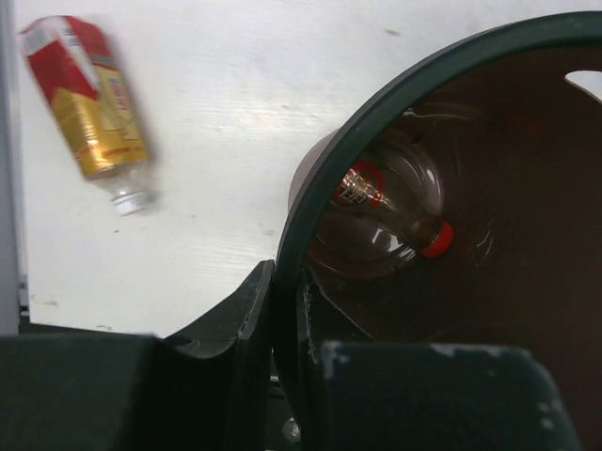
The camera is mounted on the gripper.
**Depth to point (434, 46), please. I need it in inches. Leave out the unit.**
14

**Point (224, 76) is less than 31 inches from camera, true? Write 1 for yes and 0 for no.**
1

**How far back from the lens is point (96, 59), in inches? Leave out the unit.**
13

